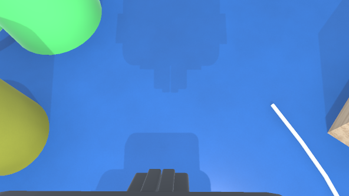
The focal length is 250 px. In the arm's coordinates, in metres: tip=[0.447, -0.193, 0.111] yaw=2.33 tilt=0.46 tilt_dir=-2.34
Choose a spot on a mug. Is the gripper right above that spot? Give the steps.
Mug: pixel (43, 6)
Where the gripper would land: (170, 189)
Error right in the image ~ -0.092 m
Error up in the image ~ 0.125 m
Image right, in the arm's axes = (cos(yaw), sin(yaw)) = (cos(2.33), sin(2.33)) = (-0.688, 0.725)
Image up, in the arm's axes = (-sin(yaw), cos(yaw)) = (-0.725, -0.688)
Move = error right * image right + error up * image up = -0.092 * (-0.688, 0.725) + 0.125 * (-0.725, -0.688) = (-0.027, -0.153) m
Goal = tip + move = (0.447, -0.193) + (-0.027, -0.153) = (0.420, -0.346) m
Distance to move = sqrt((-0.027)**2 + (-0.153)**2) = 0.155 m
Lined up (within 0.02 m)? 0.155 >= 0.02, so no
